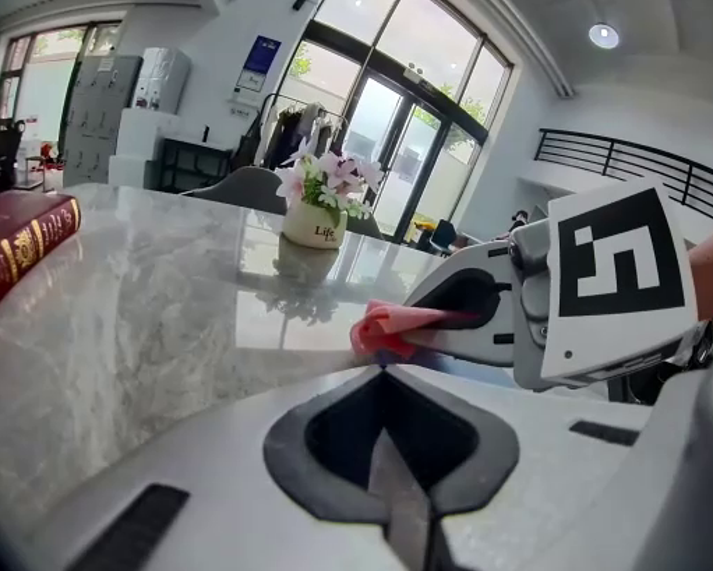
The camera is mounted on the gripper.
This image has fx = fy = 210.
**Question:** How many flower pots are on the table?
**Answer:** There is one flower pot on the table.

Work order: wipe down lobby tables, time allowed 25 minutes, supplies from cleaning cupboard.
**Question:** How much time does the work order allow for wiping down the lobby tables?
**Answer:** 25 minutes

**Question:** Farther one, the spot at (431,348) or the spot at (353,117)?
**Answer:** I'd go with the spot at (353,117).

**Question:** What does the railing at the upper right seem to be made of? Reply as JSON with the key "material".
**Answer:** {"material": "metal"}

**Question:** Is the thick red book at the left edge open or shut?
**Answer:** Shut

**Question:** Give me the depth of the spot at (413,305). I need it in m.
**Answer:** Its depth is about 0.18 metres.

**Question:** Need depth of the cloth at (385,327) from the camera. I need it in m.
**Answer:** Maybe 0.14 metres.

